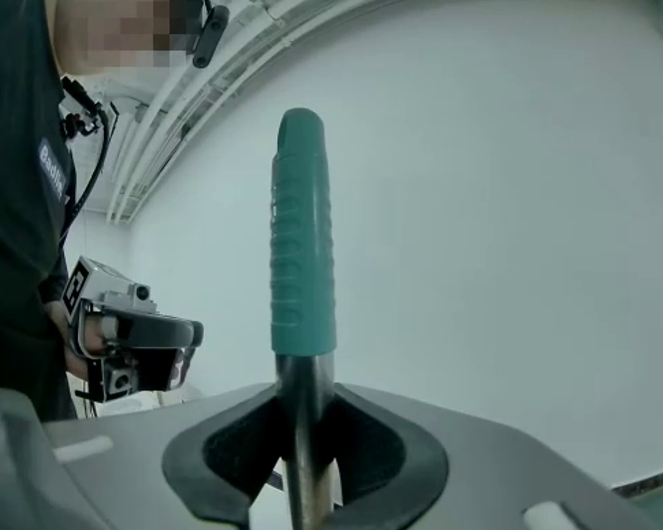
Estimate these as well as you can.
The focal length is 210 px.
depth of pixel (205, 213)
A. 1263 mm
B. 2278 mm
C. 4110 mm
A

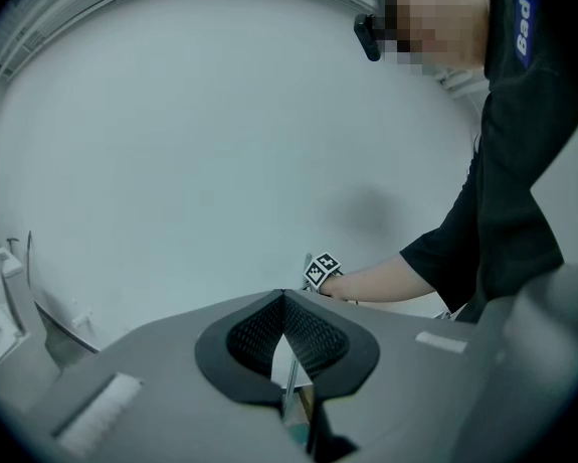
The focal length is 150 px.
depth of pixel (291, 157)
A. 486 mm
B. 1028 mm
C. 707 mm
A

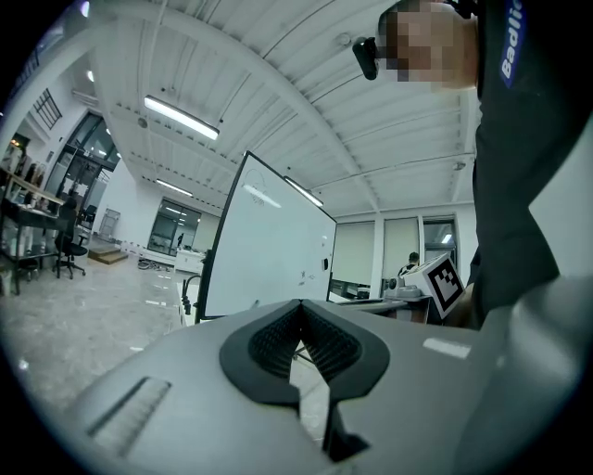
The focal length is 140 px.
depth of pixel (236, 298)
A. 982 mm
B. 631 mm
B

